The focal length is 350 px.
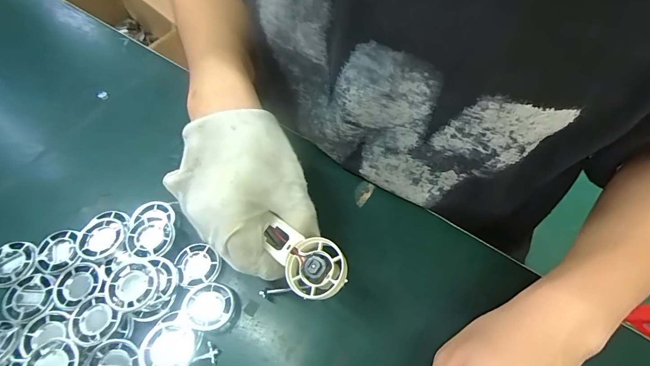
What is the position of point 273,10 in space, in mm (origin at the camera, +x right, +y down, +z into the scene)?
(-35, -120, 254)

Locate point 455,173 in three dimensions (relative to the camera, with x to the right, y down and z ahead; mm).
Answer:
(110, -8, 289)

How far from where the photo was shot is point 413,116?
0.26 m

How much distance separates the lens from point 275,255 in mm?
240

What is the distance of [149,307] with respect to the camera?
0.945 ft

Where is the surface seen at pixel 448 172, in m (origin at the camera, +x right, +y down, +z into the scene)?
(0.105, -0.009, 0.291)

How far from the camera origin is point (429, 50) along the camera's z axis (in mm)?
201

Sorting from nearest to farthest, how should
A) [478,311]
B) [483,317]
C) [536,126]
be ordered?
[536,126]
[483,317]
[478,311]

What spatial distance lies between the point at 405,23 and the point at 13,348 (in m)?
0.37

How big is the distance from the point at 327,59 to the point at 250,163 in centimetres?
9.5

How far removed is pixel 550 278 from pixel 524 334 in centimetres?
5.1

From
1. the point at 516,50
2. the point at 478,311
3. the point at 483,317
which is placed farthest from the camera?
the point at 478,311

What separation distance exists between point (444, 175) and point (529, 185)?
2.83 inches

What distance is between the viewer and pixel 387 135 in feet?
0.95

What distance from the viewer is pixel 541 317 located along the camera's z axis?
21.5 cm

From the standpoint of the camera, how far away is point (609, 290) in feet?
0.72

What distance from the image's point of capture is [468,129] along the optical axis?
0.23 meters

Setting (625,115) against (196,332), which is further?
(196,332)

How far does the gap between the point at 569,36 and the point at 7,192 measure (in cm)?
49.1

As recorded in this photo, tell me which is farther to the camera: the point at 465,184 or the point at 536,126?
the point at 465,184

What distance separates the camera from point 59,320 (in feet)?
0.98

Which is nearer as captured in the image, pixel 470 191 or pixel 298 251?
pixel 298 251

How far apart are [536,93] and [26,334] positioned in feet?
1.31
